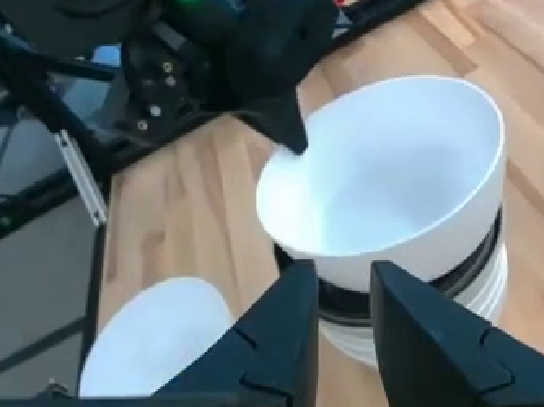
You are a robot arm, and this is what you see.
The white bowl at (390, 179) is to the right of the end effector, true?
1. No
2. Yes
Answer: 2
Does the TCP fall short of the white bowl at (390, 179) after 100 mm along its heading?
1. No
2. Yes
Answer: 2
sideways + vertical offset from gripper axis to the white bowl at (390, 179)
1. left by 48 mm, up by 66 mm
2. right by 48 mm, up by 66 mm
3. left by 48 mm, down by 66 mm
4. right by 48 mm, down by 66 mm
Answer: 4
